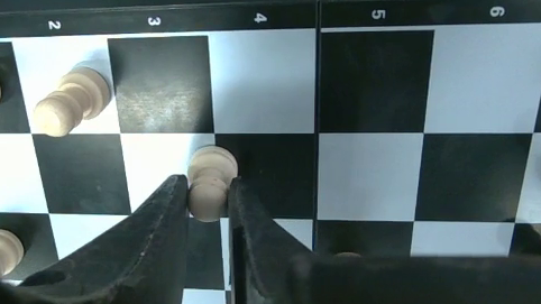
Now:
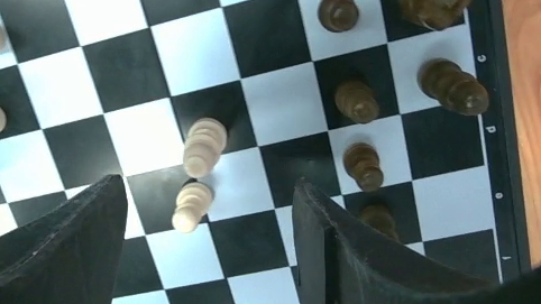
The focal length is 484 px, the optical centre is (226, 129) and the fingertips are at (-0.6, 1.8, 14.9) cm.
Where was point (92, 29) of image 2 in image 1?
[235, 117]
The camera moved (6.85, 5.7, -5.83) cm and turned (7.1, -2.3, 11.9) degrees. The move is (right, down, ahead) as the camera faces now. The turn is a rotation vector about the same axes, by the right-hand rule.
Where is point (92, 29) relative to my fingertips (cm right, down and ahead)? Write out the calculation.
Match in image 1: (235, 117)
Lens distortion: small
Corrected for the turn = (235, 117) rotated by (-7.1, 2.3, -11.9) degrees = (258, 173)
Shift in x = 258 − 92 = 166 px
Pixels from centre = 258 − 226 = 32 px
Depth = (focal length × move right − pixels from centre × move ahead) ÷ shift = (484 × 6.85 − 32 × (-5.83)) ÷ 166 = (3315.4 − (-186.56)) ÷ 166 = 3501.96 ÷ 166 = 21.1 cm
Right of the camera = (x − centre x) × depth ÷ focal length = (92 − 226) × 21.1 ÷ 484 = -5.8 cm
Down from the camera = (y − centre y) × depth ÷ focal length = (29 − 129) × 21.1 ÷ 484 = -4.4 cm
Offset = (right, down, depth) − fingertips = (-5.8, -4.4, 21.1) − (-0.6, 1.8, 14.9) = (-5.2, -6.2, 6.2) cm
Is that point where the fingertips would close? no
